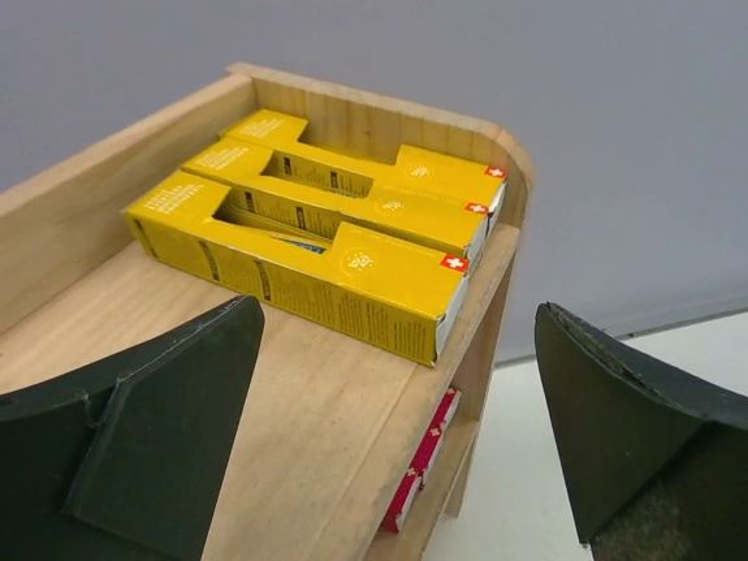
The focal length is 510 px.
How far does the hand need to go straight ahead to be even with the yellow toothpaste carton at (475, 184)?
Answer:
Roughly 11.0 cm
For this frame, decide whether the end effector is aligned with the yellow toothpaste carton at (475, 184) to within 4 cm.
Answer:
No
